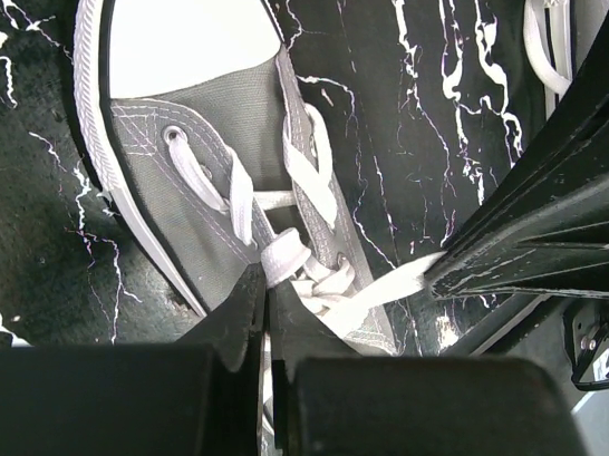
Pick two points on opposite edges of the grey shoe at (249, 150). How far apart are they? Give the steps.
Physical size ≈ 8.7 cm
Edge pixels: (111, 196), (324, 126)
Size in pixels = √((324 - 111)² + (196 - 126)²) = 224 px
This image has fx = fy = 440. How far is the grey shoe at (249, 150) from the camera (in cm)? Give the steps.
Depth = focal length × physical size / size in pixels = 440 × 8.7 / 224 = 17.1 cm
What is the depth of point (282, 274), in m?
0.135
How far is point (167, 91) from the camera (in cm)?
15.2
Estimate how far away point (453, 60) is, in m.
0.278
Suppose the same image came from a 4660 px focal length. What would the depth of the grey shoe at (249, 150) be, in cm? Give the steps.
Depth = focal length × physical size / size in pixels = 4660 × 8.7 / 224 = 181.0 cm
